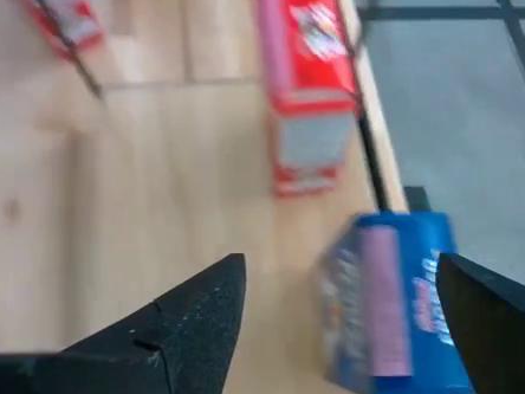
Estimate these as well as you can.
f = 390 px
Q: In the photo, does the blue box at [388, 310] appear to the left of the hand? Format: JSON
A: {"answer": false}
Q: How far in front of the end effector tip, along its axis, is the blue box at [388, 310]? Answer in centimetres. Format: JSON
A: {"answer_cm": 2.4}
